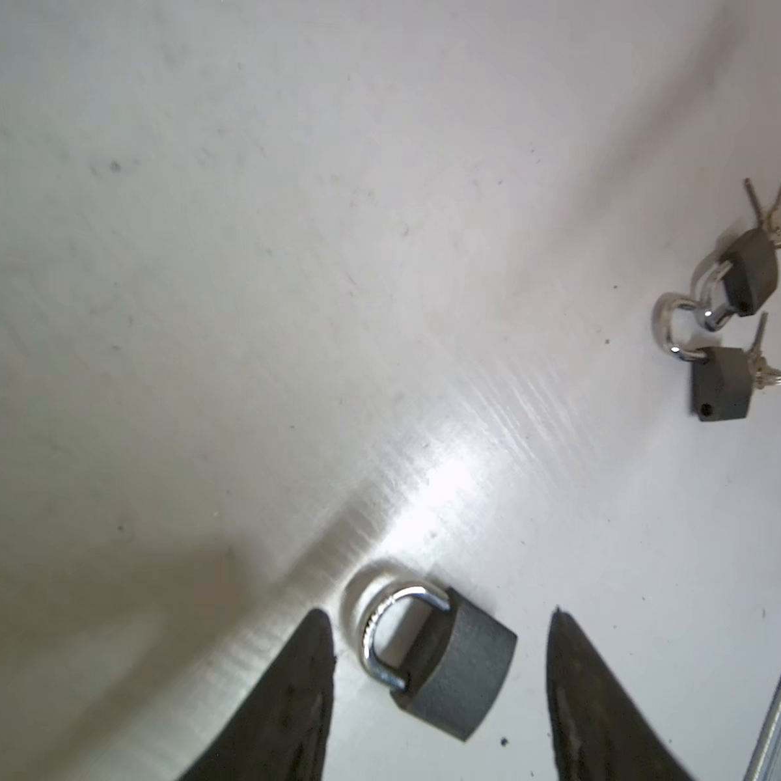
Can u tell how long the dark padlock @ <446, 681> is
Tell me briefly. -> I'd guess 47 mm.
What's the z-distance of the dark padlock @ <446, 681> from the camera? Tell me briefly. -> The dark padlock @ <446, 681> sits about 122 mm away.
